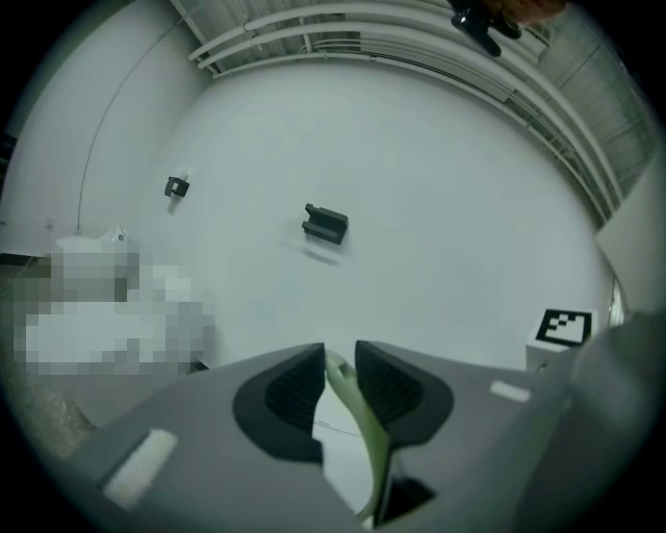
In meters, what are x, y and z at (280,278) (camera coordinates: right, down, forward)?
(-0.250, 0.059, 0.678)

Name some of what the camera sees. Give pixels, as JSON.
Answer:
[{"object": "pale green handle", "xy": [366, 427]}]

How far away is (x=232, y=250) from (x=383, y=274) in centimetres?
74.1

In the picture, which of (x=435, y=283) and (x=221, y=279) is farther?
(x=221, y=279)

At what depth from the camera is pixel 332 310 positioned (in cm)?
64.5

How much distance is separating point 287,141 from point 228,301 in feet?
3.039

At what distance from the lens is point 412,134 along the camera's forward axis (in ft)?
2.128

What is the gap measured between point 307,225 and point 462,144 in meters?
1.004

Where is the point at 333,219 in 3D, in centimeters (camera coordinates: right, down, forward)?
(-1.0, -17.8, 58.4)

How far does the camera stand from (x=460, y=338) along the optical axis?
0.578 m

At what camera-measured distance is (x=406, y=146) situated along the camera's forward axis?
0.649 meters

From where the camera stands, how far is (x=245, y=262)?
0.703 metres

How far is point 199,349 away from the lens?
71.7 centimetres

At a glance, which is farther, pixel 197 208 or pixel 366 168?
pixel 197 208

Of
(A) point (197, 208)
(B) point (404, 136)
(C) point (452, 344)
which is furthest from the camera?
(A) point (197, 208)

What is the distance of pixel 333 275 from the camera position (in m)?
0.654

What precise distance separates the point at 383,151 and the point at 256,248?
785 mm

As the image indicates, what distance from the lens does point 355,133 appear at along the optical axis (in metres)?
0.679
